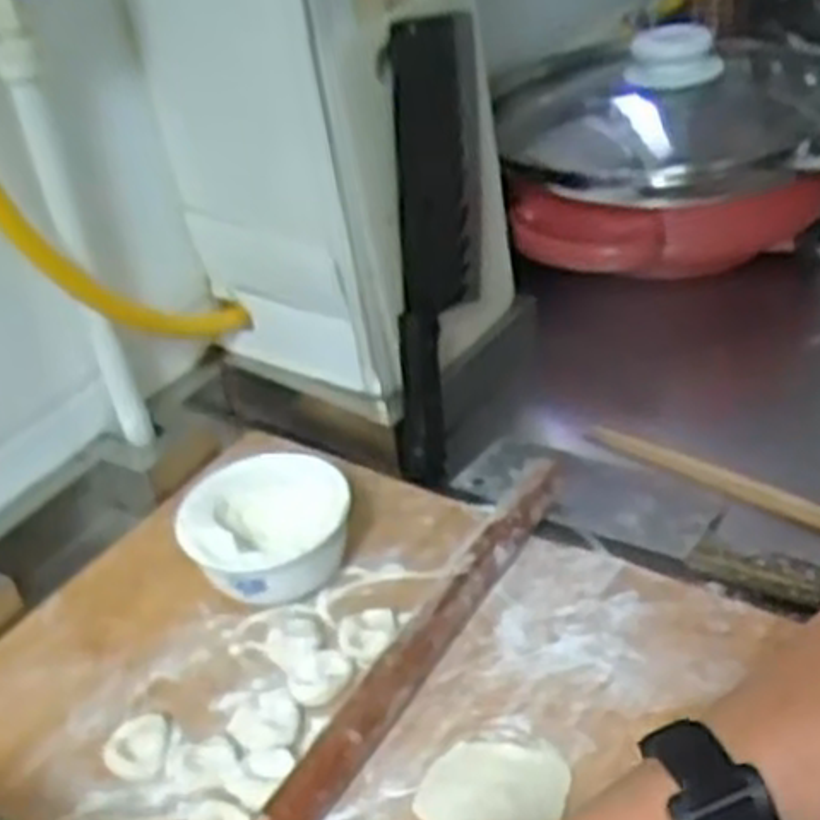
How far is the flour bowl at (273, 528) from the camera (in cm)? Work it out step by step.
Edges: (174, 526), (348, 526)
True span ~ 11.1 cm
Span in the image = 348 - 174 = 174 px
Focal length ~ 1270 px
Depth = focal length * true span / span in the image = 1270 * 11.1 / 174 = 81.0 cm
